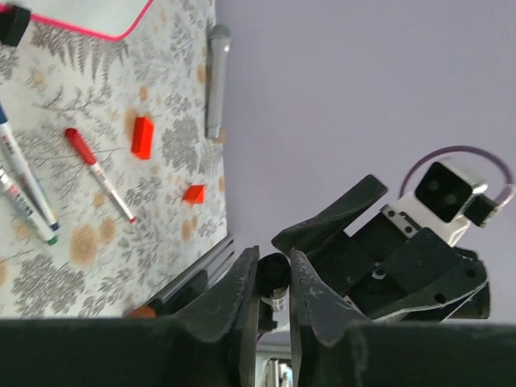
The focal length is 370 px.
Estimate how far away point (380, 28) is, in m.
0.773
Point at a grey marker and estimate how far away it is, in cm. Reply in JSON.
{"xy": [219, 36], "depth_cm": 73.2}
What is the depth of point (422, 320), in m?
0.265
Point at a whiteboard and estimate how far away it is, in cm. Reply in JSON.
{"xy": [104, 20], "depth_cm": 35.2}
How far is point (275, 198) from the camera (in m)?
0.872
